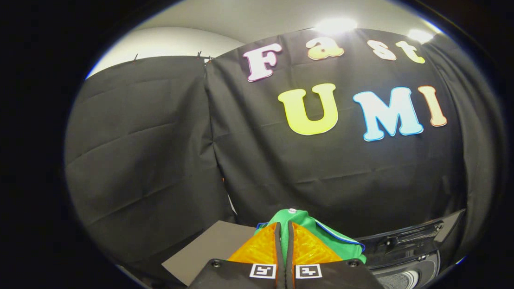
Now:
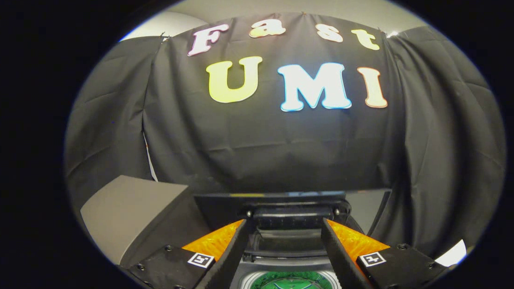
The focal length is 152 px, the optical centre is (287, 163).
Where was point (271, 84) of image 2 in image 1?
[350, 113]
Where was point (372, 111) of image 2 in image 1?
[436, 130]
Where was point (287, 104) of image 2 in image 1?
[369, 133]
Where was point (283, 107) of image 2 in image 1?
[366, 137]
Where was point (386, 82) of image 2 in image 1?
[441, 97]
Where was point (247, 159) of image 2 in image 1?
[337, 188]
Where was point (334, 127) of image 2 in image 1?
[410, 153]
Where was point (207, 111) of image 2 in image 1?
[290, 143]
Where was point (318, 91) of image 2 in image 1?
[394, 118]
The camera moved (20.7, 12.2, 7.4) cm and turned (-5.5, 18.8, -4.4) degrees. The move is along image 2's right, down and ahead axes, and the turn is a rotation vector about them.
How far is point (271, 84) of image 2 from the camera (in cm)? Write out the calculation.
In image 1: (350, 113)
Lens distortion: too large to triangulate
Estimated depth ≈ 71.5 cm
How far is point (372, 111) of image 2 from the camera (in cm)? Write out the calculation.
In image 1: (436, 130)
Lens distortion: too large to triangulate
Estimated depth ≈ 72.6 cm
